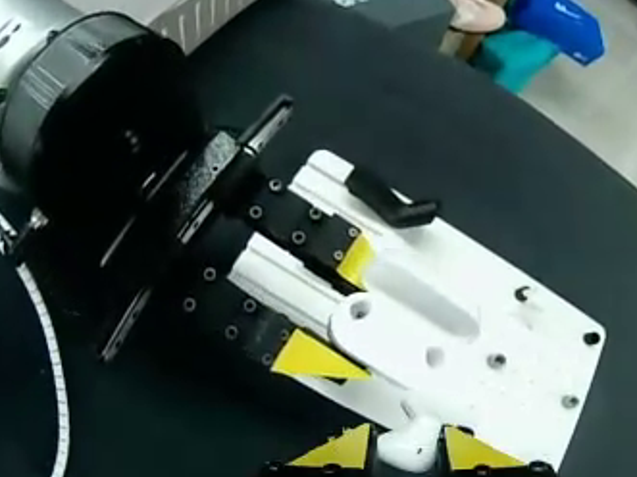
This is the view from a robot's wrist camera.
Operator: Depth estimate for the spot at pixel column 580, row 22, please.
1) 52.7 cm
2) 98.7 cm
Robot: 2
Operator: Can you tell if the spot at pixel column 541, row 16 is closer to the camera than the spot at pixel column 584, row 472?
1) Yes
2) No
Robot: 2
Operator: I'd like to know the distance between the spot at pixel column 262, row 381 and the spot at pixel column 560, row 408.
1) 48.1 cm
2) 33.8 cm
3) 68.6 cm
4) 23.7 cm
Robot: 4
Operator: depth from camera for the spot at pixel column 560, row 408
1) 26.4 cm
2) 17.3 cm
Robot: 1
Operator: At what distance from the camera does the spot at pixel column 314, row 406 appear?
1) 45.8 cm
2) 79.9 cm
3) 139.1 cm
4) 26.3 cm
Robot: 4
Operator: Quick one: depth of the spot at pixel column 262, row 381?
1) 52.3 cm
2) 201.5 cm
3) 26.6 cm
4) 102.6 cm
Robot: 3
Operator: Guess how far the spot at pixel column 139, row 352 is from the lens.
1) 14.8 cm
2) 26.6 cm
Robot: 2
